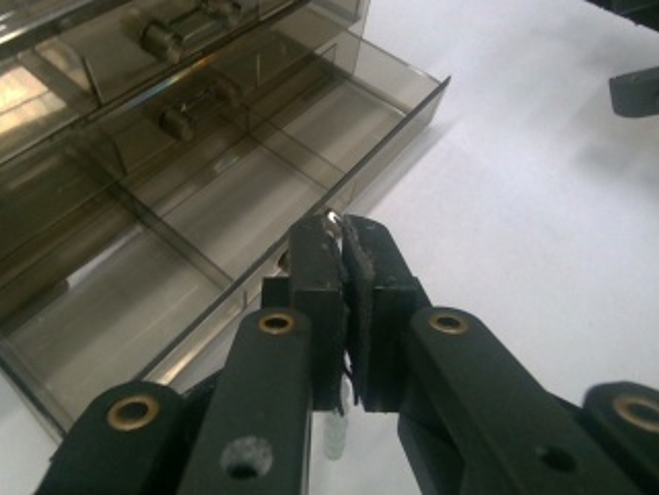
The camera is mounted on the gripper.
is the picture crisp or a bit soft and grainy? a bit soft and grainy
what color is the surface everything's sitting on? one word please white
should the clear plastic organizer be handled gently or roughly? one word gently
distance camera the open drawer at [163, 207] Depth: 20.0 cm.
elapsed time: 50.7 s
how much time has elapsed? 50.7 seconds
